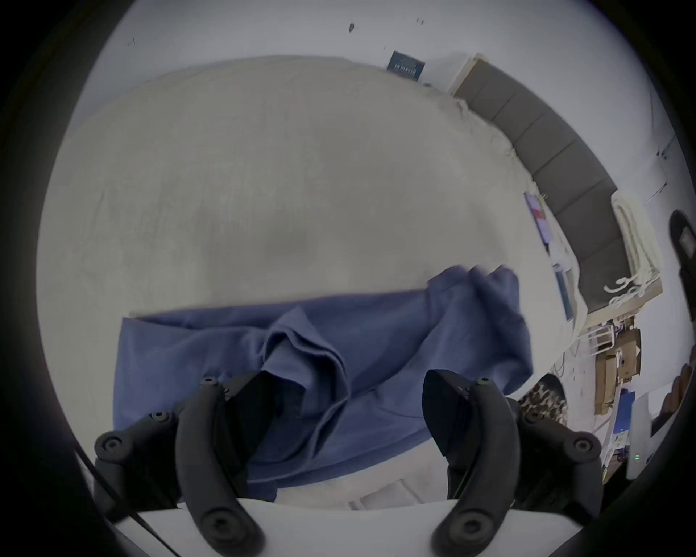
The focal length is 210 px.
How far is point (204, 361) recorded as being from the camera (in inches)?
4.60

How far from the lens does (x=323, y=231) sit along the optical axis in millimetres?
197

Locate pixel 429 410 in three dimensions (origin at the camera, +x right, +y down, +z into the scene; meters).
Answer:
(0.041, 0.067, 0.085)

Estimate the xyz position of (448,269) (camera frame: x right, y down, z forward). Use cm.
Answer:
(11.6, -1.1, 22.0)

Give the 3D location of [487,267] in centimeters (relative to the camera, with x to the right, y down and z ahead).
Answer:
(20.6, -1.7, 26.0)

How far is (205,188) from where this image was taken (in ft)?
0.56

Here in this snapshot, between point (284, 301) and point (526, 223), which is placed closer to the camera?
point (284, 301)

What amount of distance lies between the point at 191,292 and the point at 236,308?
0.04 m

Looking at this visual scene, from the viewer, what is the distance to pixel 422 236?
0.23 metres

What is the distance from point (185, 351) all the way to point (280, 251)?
116 millimetres

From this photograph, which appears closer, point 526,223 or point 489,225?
point 489,225

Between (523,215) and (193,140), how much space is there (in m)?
0.66

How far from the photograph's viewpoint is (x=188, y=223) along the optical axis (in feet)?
0.51

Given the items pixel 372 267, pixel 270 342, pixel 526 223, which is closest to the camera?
pixel 270 342

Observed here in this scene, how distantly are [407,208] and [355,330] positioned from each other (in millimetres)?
169

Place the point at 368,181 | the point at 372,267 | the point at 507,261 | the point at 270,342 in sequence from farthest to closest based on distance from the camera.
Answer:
the point at 507,261
the point at 368,181
the point at 372,267
the point at 270,342

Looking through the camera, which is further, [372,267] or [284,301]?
[372,267]

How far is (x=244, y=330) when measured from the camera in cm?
13.4

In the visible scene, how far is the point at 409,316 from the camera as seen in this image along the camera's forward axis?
0.18 m

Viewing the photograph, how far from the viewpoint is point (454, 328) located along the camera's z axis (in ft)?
0.60

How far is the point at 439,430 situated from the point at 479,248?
27.4 centimetres

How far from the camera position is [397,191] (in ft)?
0.81

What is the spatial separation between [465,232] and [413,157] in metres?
0.15
